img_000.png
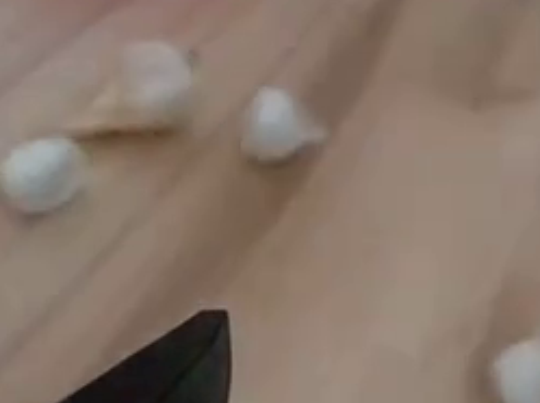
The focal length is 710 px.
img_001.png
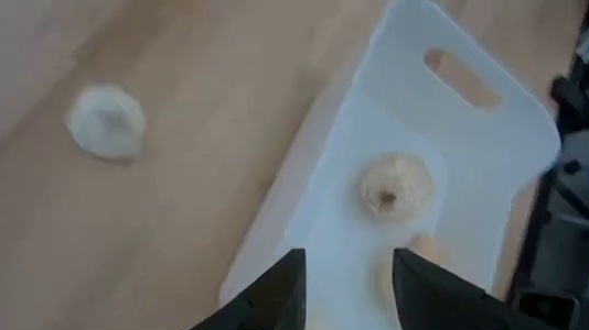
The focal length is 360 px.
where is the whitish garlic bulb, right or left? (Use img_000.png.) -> Left.
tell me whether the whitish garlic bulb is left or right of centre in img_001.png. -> Right.
